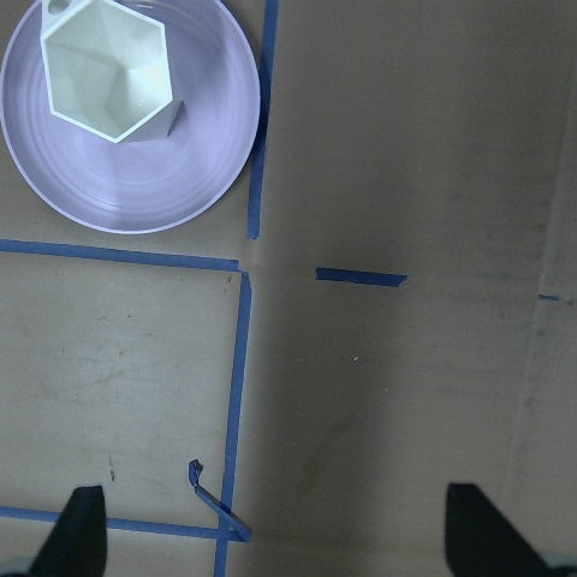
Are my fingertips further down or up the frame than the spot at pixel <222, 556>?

The fingertips are further up in the frame.

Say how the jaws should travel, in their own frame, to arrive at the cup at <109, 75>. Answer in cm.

Go 11 centimeters left, 19 centimeters up and 29 centimeters forward.

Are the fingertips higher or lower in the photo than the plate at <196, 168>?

In the photo, the fingertips appear lower than the plate at <196, 168>.

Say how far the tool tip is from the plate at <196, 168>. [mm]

Close to 325 millimeters.

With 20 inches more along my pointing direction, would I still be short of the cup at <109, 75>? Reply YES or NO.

NO

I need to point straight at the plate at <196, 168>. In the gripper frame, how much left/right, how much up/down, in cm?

You'd move 4 centimeters left and 12 centimeters up.

